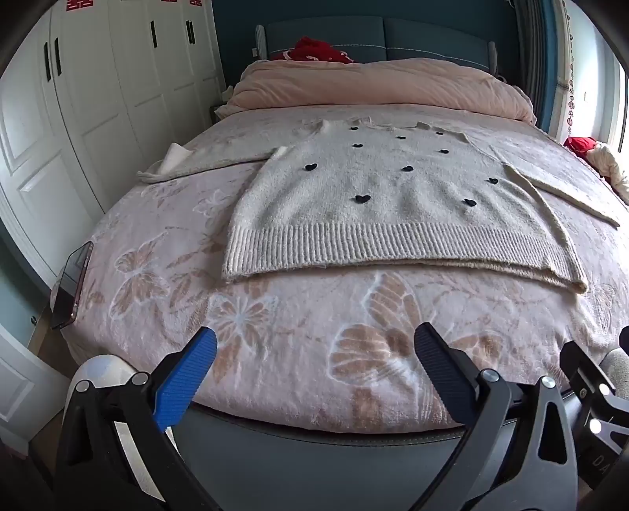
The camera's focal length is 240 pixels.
- Is it the spot at 514,326 or the spot at 339,211 that's farther from the camera?
= spot at 339,211
- distance from the spot at 313,130 to the spot at 514,326? Answer in mm. Roughly is fine.
= 555
- Give me the direct distance from the spot at 339,211 to the spot at 238,401. Answer in mm. Roughly is fine.
= 218
- Camera distance of the spot at 352,328? Answer in mm. Roughly is fine.
= 180
